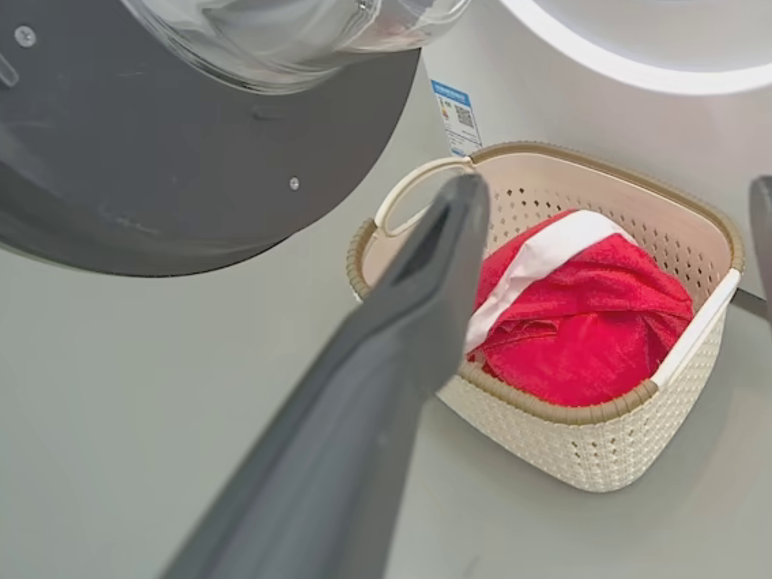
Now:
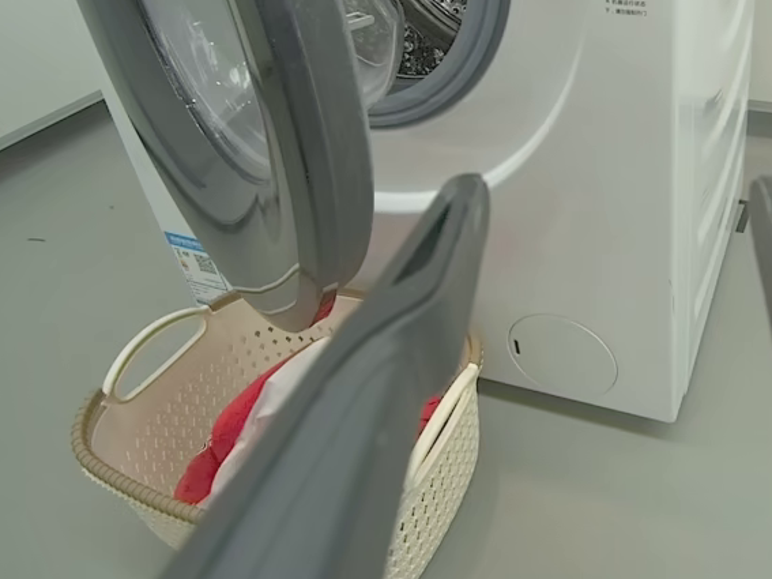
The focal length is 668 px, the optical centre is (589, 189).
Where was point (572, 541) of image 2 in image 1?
out of view
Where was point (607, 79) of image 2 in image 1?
out of view
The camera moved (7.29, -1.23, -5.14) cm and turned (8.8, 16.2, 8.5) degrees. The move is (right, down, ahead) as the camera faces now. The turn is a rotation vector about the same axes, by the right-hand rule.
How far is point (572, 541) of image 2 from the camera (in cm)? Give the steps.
Same point in image 1: out of view, so can't triangulate
Estimated depth ≈ 54.0 cm
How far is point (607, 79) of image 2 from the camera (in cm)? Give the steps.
Same point in image 1: out of view, so can't triangulate
Estimated depth ≈ 45.7 cm
